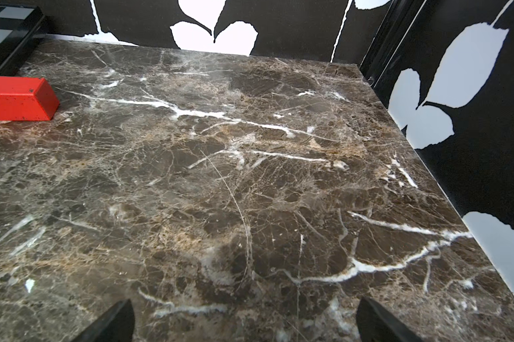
left shift needed to align gripper with the red block? -> yes
Along the tool's pointing axis, how far past the tip is the red block? -> roughly 15.5cm
